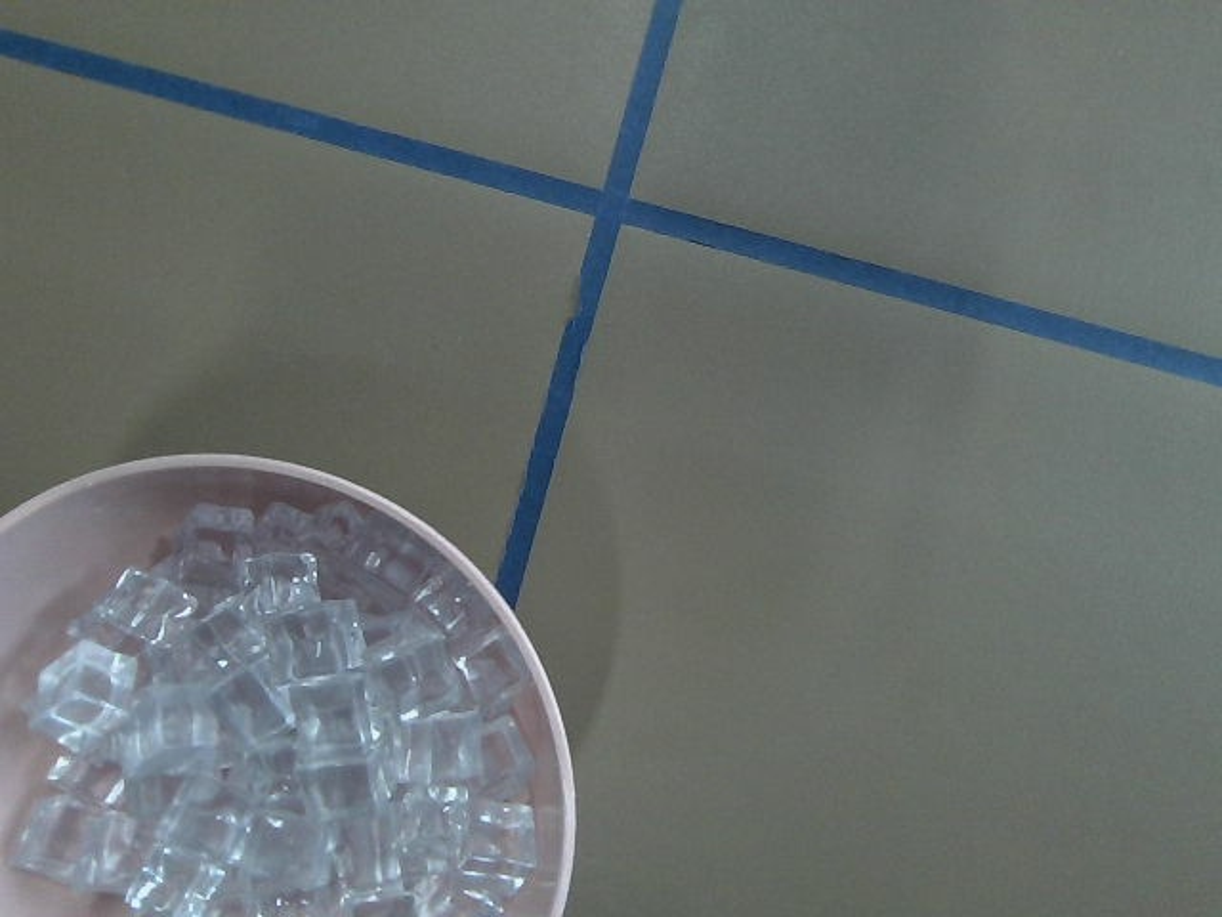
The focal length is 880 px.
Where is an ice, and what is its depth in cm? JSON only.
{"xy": [83, 702], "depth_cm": 26.7}
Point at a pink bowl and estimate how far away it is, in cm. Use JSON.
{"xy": [69, 539], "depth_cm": 26.8}
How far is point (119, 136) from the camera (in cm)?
33.6
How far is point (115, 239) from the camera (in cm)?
33.7
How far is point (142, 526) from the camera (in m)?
0.287
